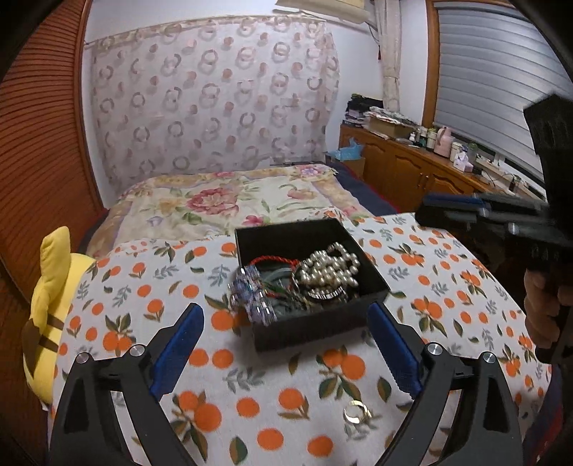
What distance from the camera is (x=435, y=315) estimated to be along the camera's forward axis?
223 millimetres

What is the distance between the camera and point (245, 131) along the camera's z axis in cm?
180.1

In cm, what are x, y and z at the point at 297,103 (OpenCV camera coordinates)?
(10.7, -131.1, 175.8)

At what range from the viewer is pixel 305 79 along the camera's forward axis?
162.4cm

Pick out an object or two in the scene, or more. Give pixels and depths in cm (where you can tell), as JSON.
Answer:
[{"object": "circle-patterned curtain", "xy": [211, 104], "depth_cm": 155.0}, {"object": "black box", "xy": [372, 280], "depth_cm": 21.0}, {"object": "bed", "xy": [229, 204], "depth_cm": 100.3}, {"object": "shuttered window", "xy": [494, 79]}]

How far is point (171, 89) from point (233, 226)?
60.22 inches

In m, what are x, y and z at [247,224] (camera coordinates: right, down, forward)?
(-0.155, -0.078, 0.863)

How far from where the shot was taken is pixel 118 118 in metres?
1.26

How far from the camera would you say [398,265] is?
0.974 ft

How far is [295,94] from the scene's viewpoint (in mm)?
1700

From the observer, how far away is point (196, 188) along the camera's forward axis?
1.14 metres

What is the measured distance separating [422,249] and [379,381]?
9.79 inches

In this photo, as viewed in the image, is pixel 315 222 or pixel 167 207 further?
pixel 167 207

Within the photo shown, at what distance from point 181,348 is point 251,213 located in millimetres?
878

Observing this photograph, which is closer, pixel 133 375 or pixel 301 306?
pixel 133 375

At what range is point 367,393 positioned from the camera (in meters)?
0.16

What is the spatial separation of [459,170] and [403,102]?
1052mm
